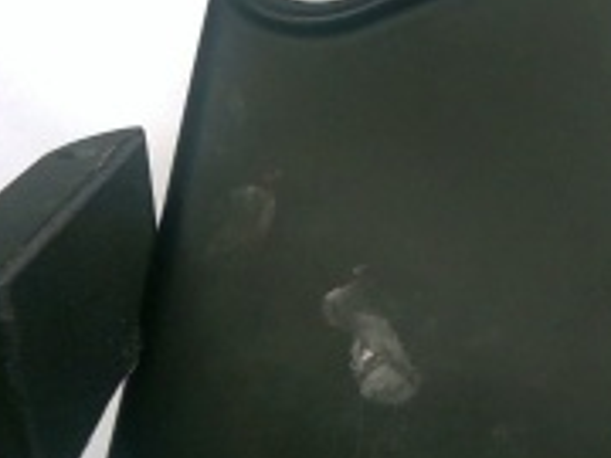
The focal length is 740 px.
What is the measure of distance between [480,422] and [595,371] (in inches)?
0.51

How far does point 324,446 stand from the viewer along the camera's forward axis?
7.4cm

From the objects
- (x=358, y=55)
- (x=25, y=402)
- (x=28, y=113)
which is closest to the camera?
(x=25, y=402)

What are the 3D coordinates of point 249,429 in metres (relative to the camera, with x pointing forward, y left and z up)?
(0.076, 0.005, -0.020)

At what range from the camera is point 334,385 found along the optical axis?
76 mm

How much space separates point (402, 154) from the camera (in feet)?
0.281

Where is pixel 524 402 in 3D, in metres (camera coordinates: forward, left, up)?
(0.073, -0.022, -0.017)

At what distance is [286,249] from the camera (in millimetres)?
82

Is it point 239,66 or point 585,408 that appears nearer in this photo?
point 585,408

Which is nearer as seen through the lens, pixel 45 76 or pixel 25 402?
pixel 25 402

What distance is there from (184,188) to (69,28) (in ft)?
0.478

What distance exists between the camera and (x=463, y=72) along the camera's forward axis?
0.090 meters

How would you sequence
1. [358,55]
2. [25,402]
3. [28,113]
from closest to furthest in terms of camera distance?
[25,402], [358,55], [28,113]

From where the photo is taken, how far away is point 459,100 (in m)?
0.088

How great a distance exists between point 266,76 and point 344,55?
0.033 ft

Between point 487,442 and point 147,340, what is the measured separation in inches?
1.50

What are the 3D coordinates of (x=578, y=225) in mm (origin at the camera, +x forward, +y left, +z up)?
(80, -31, 0)

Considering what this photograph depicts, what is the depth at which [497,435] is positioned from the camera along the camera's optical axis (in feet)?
0.236

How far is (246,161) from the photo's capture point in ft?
0.286

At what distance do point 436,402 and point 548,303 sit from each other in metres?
0.016

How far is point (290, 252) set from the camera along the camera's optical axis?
0.268 feet

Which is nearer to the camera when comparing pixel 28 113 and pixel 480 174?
pixel 480 174
